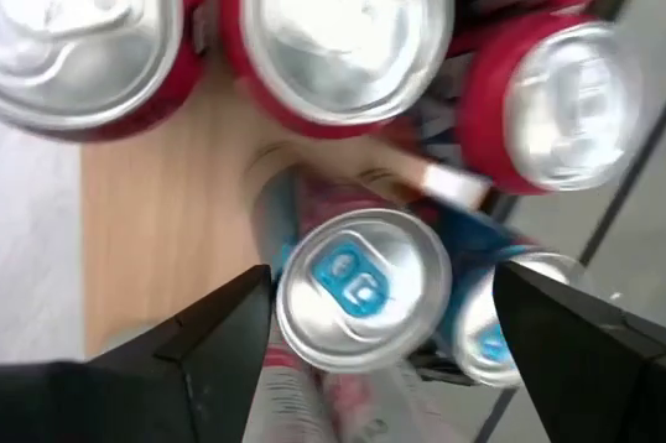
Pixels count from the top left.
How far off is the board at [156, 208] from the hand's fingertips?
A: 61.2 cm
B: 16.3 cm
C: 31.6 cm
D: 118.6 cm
B
